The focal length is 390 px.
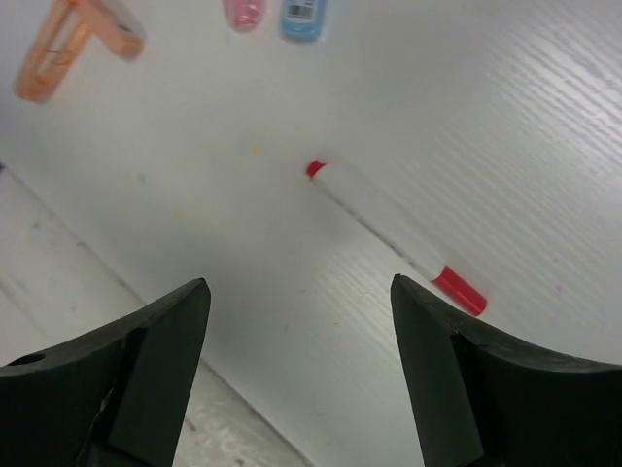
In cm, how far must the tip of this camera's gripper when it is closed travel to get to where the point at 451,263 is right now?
10.1

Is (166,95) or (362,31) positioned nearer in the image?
(362,31)

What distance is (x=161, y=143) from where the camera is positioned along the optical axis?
24.7 cm

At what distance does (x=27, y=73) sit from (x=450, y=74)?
264mm

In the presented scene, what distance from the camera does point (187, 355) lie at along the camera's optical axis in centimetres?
12.3

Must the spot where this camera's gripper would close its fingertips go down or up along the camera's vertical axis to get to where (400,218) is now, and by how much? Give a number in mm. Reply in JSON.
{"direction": "up", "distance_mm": 29}

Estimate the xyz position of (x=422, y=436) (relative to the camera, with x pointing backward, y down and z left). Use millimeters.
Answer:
(-111, 58, -32)

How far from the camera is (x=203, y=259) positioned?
256 millimetres

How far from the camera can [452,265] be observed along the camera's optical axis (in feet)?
0.69

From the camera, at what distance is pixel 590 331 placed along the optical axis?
196mm

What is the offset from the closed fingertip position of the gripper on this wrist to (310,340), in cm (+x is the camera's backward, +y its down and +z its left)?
(-9.5, 4.7, -0.4)

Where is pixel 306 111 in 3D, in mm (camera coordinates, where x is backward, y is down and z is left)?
(-215, -70, 3)

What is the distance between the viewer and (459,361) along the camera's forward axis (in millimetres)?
81

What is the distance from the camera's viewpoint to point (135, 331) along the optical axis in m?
0.09

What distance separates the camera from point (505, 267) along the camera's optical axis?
201 mm

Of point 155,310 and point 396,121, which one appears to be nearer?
point 155,310

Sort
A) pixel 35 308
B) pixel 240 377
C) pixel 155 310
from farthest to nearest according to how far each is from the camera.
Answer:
pixel 35 308, pixel 240 377, pixel 155 310

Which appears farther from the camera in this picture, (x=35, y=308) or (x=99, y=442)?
(x=35, y=308)

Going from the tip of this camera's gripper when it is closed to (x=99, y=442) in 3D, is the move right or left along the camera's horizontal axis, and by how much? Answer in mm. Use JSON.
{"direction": "left", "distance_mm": 36}

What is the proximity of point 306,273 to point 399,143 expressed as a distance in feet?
0.31

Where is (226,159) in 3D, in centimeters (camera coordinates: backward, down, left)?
(-23.6, -4.8, 5.3)

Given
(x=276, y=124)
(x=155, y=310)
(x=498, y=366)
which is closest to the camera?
(x=498, y=366)

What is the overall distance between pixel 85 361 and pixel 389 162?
17.2cm

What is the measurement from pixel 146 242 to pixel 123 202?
0.03 meters

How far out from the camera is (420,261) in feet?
0.70

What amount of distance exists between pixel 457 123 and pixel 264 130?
0.11 m

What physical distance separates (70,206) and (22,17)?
0.13m
